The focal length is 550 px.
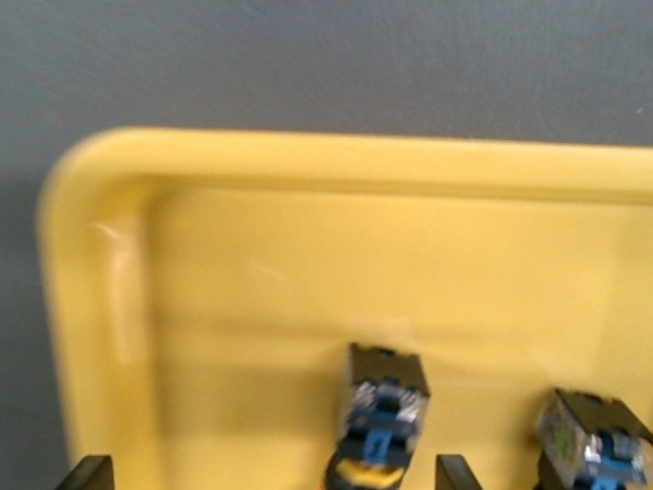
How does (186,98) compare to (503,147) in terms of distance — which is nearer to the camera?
(503,147)

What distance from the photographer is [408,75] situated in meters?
0.203

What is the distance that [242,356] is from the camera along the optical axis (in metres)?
0.231

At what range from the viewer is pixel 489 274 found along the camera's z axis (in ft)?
0.727

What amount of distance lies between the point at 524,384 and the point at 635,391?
47mm

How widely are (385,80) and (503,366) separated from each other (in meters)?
0.127

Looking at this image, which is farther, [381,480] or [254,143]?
[381,480]

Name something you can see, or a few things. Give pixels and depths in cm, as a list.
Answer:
- yellow tray [410,251]: 21.9 cm

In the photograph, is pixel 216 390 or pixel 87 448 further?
pixel 216 390

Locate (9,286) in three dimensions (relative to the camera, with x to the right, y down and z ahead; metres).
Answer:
(-0.136, 0.018, 0.227)

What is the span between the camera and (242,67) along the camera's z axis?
203mm

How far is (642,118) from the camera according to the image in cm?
20.7

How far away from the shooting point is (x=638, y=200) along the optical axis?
0.696 ft

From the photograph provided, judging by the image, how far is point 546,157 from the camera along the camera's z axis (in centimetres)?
18.2

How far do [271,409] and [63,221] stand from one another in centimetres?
11.8

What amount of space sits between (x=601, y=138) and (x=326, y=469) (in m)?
0.164

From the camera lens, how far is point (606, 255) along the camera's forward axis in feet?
0.720

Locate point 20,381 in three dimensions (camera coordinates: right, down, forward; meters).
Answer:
(-0.140, 0.062, 0.239)
